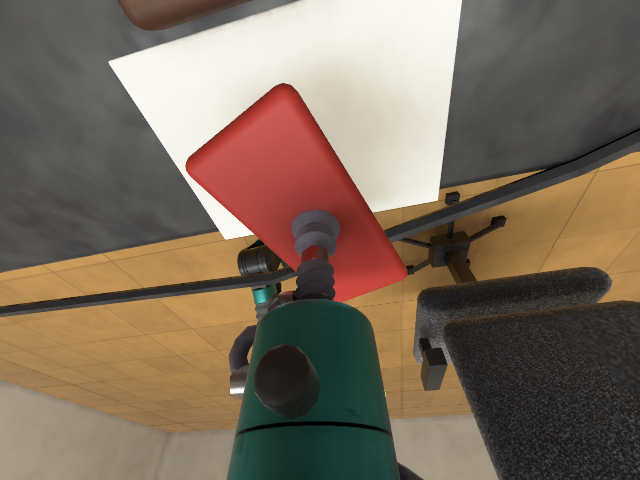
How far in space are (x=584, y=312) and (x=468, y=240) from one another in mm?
543

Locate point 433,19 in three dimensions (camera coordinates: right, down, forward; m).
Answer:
(0.067, -0.131, 0.144)

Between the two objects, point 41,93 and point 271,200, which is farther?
point 41,93

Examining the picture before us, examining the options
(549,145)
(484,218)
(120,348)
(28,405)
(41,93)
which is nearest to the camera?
(41,93)

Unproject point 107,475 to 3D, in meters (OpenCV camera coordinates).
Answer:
(-2.974, 3.296, 3.385)

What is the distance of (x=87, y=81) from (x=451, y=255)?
49.65 inches

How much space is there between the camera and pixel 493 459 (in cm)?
48.3

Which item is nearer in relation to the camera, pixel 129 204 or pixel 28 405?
pixel 129 204

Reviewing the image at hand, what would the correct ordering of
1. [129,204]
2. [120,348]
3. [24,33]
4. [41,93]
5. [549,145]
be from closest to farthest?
1. [24,33]
2. [41,93]
3. [549,145]
4. [129,204]
5. [120,348]

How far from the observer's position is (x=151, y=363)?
91.56 inches

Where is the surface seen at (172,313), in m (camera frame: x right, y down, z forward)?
(-1.056, 0.526, 1.731)

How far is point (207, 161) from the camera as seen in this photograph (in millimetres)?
100

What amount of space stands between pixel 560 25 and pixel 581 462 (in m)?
0.681

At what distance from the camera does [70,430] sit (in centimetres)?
307.4

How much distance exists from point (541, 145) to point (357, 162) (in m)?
0.150

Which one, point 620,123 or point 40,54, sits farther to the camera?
point 620,123

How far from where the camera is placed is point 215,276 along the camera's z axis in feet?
4.785

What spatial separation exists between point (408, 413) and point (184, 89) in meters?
4.701

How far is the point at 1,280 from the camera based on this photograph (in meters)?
1.465

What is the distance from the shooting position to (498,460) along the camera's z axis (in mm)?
471

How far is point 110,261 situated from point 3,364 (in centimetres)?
232.9

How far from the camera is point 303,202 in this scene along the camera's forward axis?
0.114 m

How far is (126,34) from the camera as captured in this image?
5.87 inches
